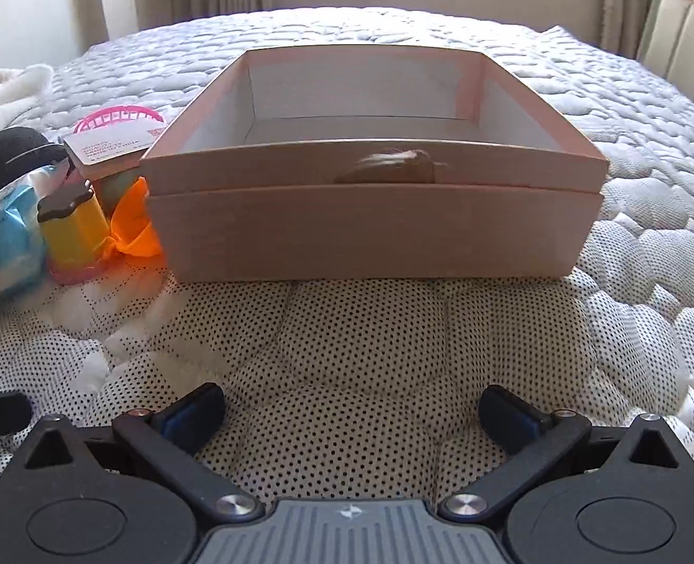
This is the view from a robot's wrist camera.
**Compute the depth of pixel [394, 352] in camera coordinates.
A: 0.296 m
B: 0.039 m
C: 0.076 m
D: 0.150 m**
D

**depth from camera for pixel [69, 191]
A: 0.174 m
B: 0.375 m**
A

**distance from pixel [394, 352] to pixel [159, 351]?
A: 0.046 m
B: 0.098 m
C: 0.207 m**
B

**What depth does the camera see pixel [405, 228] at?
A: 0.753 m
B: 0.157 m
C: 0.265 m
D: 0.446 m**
B

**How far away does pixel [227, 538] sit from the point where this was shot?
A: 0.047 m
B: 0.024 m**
A

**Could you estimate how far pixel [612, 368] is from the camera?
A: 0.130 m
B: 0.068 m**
A

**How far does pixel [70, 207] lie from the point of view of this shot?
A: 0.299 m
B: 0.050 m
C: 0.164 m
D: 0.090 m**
C

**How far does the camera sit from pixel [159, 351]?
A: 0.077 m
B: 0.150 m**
B

